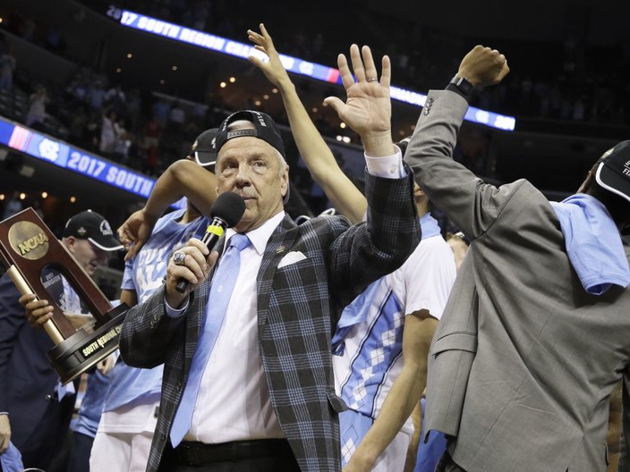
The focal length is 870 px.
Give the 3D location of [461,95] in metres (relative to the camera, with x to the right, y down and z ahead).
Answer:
(0.45, -0.44, 2.70)

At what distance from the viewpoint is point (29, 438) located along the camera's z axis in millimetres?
4435

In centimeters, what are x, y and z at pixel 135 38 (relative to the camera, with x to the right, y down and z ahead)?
(-504, -554, 2461)

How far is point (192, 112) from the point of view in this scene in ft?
83.4

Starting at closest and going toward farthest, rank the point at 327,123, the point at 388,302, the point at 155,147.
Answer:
the point at 388,302, the point at 155,147, the point at 327,123

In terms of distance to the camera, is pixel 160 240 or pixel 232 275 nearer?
pixel 232 275

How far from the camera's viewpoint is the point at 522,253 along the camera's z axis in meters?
2.45

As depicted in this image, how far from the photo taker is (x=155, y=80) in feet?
89.9

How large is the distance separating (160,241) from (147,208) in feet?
0.68

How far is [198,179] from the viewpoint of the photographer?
3324mm

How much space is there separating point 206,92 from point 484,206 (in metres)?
24.3

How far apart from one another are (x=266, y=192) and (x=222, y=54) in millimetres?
23239

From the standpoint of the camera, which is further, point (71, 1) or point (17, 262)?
point (71, 1)

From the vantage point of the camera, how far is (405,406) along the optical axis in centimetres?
283

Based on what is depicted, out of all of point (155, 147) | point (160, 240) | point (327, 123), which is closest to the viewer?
point (160, 240)

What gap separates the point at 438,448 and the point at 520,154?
87.6 ft

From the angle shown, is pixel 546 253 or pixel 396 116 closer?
pixel 546 253

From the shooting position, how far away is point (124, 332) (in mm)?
2493

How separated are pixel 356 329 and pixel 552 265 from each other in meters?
0.89

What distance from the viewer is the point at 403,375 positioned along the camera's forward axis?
2.88 m

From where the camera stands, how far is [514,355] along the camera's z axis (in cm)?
236

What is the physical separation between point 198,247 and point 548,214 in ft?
3.36

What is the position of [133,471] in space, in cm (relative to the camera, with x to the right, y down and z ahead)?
(-71, 93, 344)
